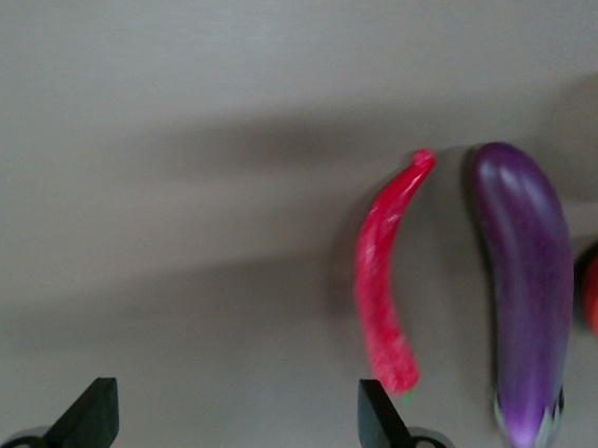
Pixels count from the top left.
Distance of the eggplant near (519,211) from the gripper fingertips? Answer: Approximately 17.5 centimetres
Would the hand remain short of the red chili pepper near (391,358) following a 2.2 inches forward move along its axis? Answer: Yep
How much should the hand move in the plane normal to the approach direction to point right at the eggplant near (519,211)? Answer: Right by 14.8 centimetres, up by 7.0 centimetres
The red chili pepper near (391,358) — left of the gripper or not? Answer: Nope
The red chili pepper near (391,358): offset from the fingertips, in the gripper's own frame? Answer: Right by 9.2 centimetres, down by 2.6 centimetres, forward by 9.6 centimetres
